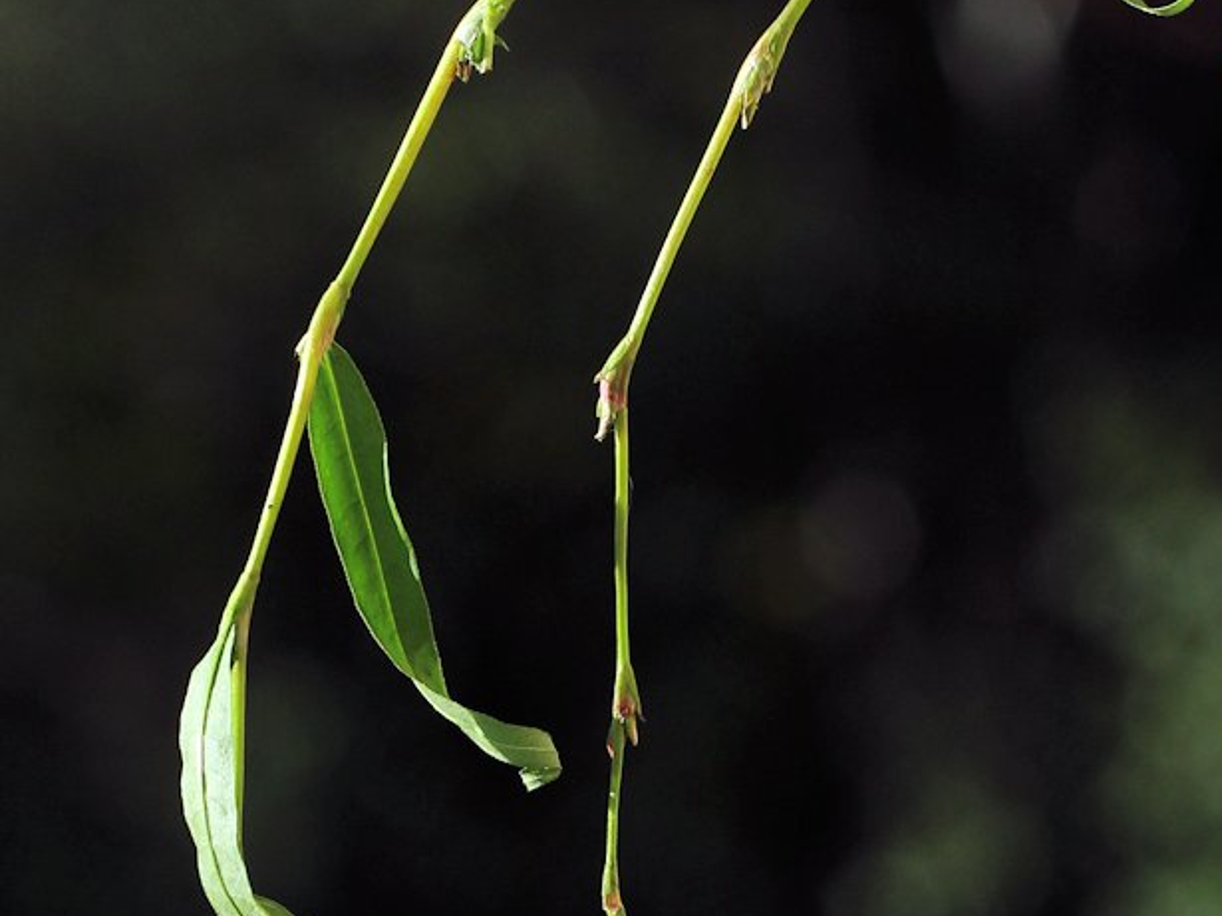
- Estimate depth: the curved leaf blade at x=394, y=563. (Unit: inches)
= 11.8
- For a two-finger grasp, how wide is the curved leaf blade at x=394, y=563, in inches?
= 0.2
